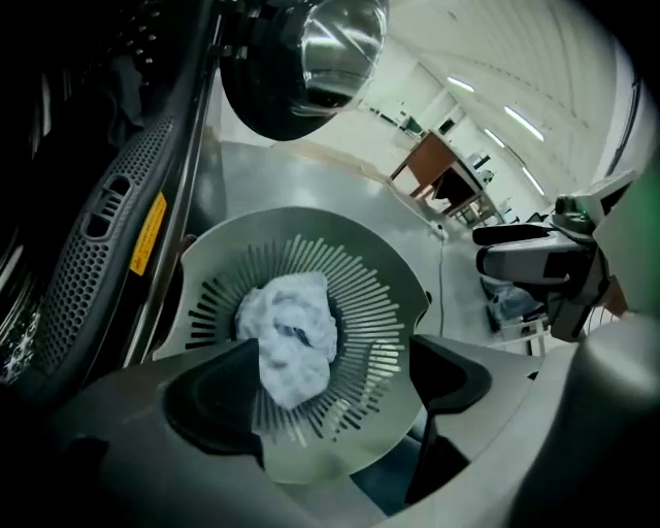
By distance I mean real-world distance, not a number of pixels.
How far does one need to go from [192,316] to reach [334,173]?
845 mm

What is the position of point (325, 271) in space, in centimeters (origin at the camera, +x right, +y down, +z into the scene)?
(-1.8, 2.1, 35.8)

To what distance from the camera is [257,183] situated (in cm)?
53.7

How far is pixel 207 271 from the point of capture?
6.32 inches

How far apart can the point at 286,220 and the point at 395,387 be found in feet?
1.034

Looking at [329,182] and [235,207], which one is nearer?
[235,207]

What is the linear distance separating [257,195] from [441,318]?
0.964 metres

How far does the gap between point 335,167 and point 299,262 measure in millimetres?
729

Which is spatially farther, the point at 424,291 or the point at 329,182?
the point at 329,182

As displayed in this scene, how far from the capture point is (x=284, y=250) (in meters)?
0.270

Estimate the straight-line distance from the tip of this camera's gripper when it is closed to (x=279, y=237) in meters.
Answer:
0.180

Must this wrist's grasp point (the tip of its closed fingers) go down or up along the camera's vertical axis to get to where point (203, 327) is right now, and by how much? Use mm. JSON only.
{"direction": "down", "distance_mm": 38}

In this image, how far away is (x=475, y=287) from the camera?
980 mm

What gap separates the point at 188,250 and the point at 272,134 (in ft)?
1.116

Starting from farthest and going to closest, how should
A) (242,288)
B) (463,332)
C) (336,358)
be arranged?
1. (463,332)
2. (336,358)
3. (242,288)

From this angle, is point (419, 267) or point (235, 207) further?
point (419, 267)

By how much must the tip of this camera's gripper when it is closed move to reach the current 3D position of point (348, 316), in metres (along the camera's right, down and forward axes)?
(0.031, 0.089, 0.293)

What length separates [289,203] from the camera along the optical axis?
1.836 feet

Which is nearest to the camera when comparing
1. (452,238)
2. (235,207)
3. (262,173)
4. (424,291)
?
(424,291)

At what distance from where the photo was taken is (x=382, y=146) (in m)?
2.252

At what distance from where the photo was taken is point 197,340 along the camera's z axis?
0.152 metres

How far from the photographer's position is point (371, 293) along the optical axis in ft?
1.045

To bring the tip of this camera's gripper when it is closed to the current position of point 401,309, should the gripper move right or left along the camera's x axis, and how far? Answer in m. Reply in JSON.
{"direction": "right", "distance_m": 0.121}

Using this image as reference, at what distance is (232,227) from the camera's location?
15.6 centimetres

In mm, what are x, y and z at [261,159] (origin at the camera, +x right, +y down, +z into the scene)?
(-330, -476, 602)

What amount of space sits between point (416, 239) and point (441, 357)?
88.3cm

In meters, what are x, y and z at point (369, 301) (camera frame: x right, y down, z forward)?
(0.079, 0.085, 0.329)
